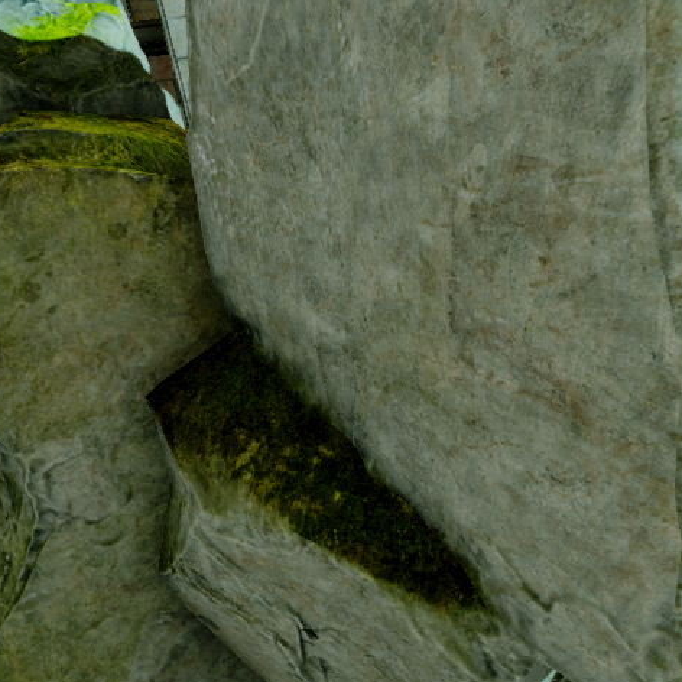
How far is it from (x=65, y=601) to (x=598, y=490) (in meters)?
3.48

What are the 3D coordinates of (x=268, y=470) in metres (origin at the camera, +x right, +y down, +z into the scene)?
(-0.36, 0.66, 2.47)

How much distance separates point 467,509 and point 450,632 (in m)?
0.55

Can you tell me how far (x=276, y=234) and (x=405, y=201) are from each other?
107 cm

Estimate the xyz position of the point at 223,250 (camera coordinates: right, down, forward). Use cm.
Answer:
(-71, -57, 288)

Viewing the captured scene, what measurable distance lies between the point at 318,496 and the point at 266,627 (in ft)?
3.49

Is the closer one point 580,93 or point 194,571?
point 580,93

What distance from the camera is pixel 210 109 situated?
245 centimetres

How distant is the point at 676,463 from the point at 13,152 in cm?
436

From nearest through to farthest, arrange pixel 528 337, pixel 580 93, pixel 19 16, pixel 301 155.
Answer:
pixel 580 93
pixel 528 337
pixel 301 155
pixel 19 16

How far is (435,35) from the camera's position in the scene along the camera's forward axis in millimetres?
1184

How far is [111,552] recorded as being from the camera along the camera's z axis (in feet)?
10.8

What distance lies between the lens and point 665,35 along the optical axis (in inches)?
31.6

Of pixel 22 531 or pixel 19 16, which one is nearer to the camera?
pixel 22 531

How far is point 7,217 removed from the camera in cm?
311

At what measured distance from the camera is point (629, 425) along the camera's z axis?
115 cm

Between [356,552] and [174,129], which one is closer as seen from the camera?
[356,552]

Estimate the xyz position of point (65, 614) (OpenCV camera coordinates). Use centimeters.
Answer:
(-179, 178, 332)

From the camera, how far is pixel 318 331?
242 centimetres

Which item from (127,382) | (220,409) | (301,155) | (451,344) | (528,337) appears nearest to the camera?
(528,337)

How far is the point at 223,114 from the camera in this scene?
2353 millimetres

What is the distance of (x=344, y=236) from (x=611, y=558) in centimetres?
147

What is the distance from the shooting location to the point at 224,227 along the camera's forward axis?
2.76 meters
